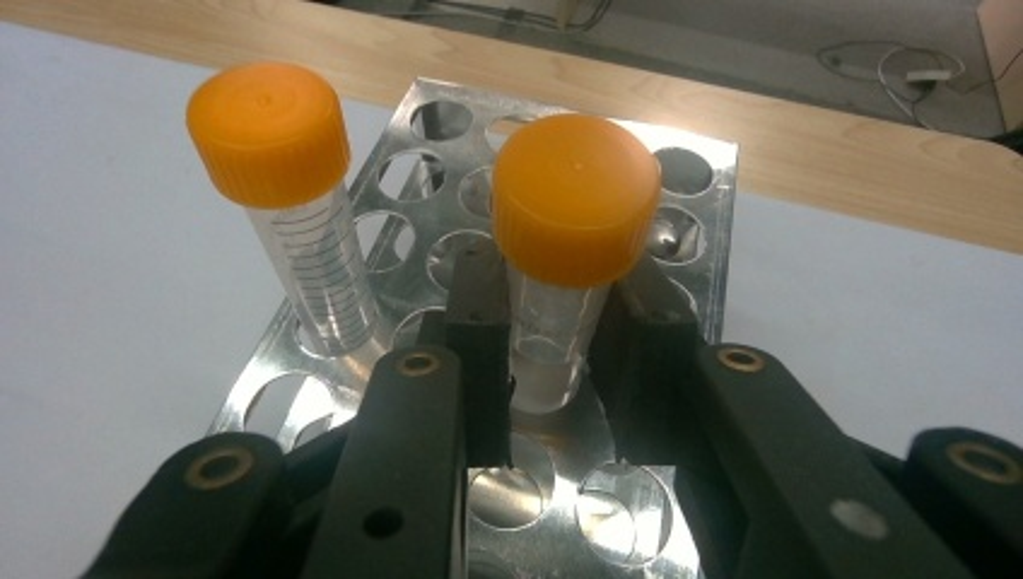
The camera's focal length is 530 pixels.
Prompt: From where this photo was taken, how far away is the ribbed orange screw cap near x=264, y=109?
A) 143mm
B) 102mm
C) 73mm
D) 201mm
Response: C

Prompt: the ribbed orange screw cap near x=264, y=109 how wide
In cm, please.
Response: 2.0cm

